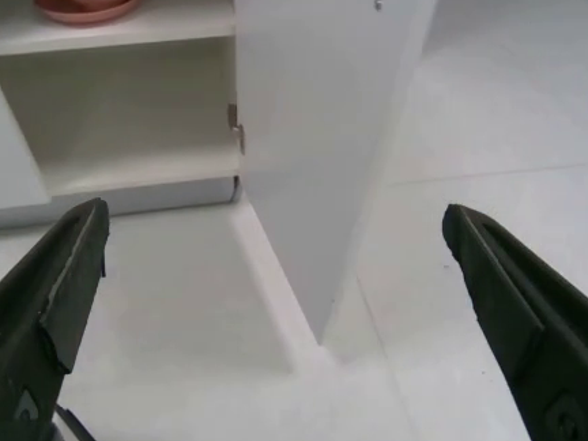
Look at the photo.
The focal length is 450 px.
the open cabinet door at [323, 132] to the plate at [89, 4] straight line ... 42.3 centimeters.
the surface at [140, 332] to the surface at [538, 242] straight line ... 81.3 centimeters.
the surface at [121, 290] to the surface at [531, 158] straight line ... 100.1 centimeters.
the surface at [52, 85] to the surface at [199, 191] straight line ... 43.8 centimeters.
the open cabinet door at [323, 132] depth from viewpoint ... 47.2 centimeters.
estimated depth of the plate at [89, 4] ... 62.1 centimeters.
